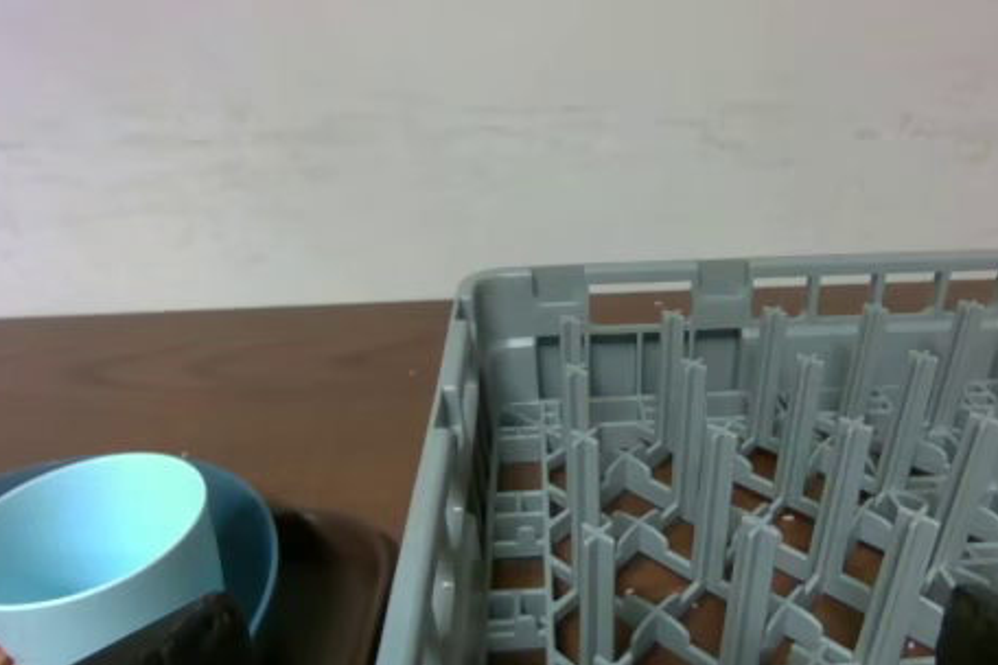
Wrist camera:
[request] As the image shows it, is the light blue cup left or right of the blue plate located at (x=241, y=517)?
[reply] Left
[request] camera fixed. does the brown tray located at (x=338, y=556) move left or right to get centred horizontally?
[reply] Right
